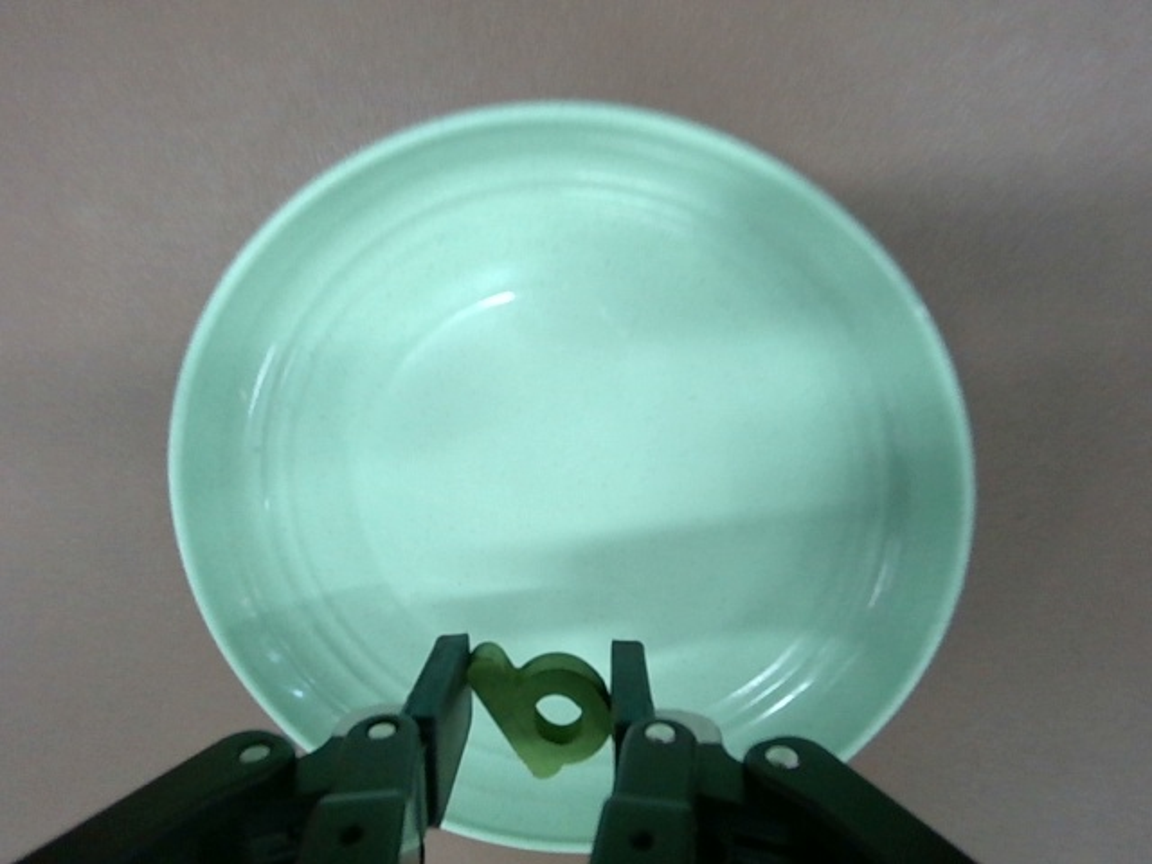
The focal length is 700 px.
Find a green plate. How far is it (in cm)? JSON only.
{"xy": [360, 323], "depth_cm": 18.3}
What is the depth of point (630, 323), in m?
0.180
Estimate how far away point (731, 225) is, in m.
0.170
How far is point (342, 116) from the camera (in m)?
0.174
